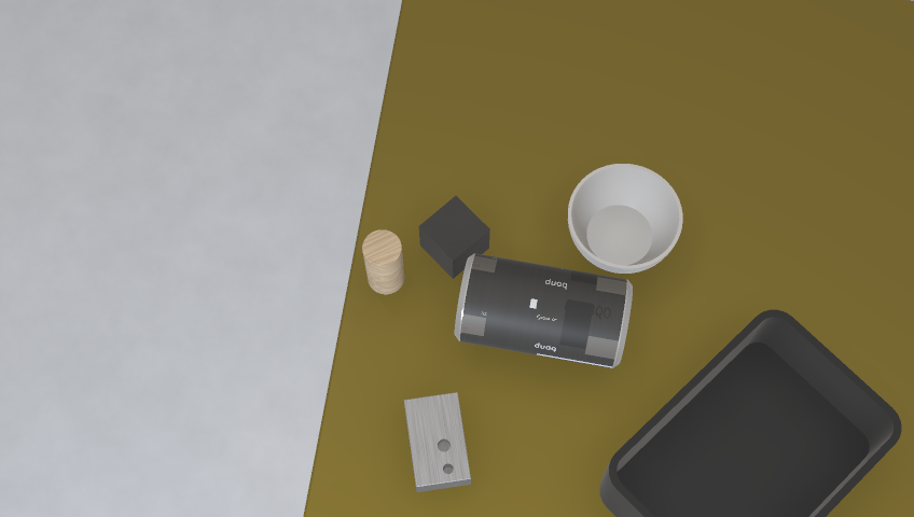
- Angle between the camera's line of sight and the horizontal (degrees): 68 deg
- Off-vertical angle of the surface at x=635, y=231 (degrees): 90 deg
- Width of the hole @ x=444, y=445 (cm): 0.9 cm
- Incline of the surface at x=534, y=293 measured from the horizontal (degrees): 0 deg
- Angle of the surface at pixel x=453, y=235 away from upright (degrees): 90 deg
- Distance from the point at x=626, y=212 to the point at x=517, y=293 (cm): 13.9 cm
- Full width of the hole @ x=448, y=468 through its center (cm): 0.8 cm
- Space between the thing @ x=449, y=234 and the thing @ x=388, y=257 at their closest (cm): 2.3 cm
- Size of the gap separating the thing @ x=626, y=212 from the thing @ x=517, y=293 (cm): 0.6 cm
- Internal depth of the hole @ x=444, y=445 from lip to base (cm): 0.8 cm
